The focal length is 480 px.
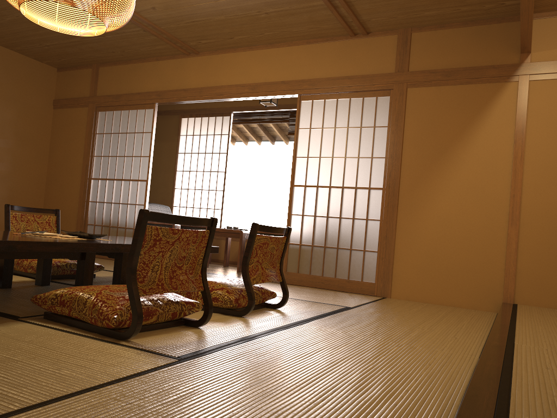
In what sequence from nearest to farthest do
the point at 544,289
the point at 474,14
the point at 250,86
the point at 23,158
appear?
the point at 544,289, the point at 474,14, the point at 250,86, the point at 23,158

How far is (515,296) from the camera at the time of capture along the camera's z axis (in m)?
3.93

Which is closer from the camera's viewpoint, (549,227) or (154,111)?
(549,227)

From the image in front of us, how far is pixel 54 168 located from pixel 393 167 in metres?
4.60

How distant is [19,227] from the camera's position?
400cm

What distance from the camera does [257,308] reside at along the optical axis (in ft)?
10.1

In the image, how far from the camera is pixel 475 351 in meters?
2.37

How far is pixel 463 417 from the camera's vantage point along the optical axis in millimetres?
1148

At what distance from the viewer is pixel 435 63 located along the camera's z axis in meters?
4.35

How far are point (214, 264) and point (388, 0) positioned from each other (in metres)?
4.08

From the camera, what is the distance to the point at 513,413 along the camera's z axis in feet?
3.98

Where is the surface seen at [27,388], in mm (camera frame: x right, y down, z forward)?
(-703, 475, 1351)

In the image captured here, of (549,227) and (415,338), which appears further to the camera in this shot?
(549,227)

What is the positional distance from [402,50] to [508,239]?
195cm

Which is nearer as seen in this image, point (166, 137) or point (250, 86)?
point (250, 86)

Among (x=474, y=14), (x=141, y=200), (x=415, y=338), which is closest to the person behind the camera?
(x=415, y=338)

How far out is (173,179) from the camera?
7754mm

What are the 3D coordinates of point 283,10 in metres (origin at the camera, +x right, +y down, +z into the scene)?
(0.05, -1.87, 4.33)

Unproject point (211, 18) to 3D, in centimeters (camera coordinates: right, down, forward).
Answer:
(-65, -192, 464)

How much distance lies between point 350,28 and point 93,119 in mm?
3541

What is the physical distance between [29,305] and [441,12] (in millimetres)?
3849

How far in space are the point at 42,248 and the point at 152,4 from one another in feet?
9.80

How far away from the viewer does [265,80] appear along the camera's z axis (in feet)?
16.9
